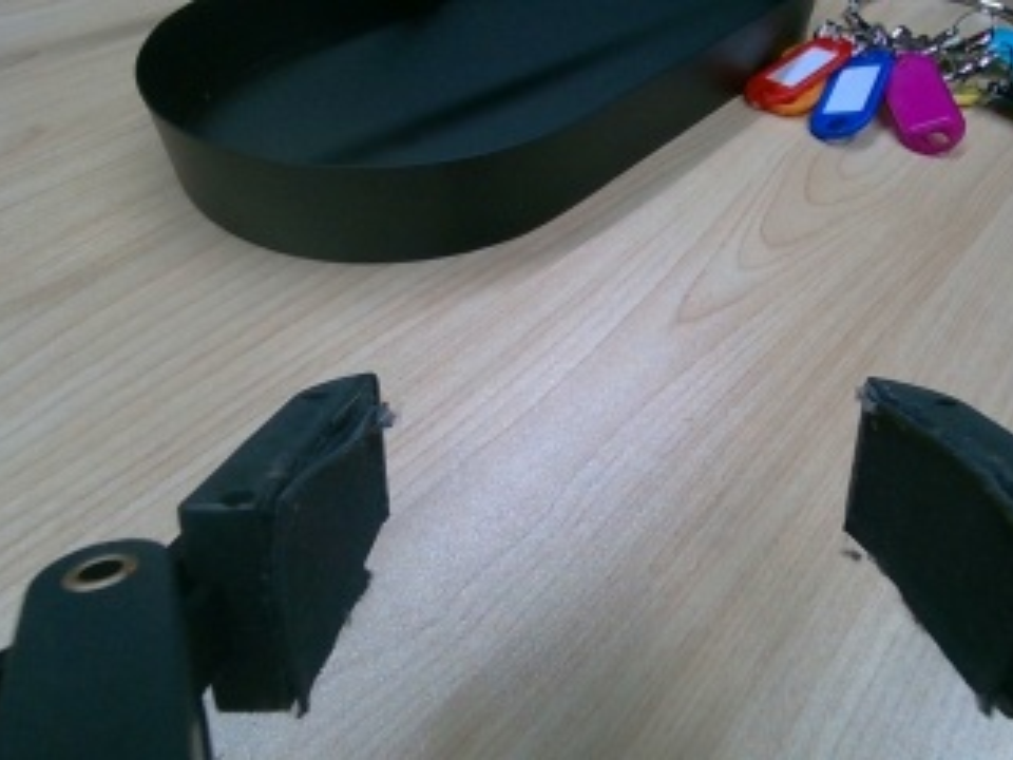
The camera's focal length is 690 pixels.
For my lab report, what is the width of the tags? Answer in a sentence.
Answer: The span of the tags from edge to edge is 25 mm.
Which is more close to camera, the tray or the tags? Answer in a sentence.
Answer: Of the tray and the tags, the shallower in depth is the tray.
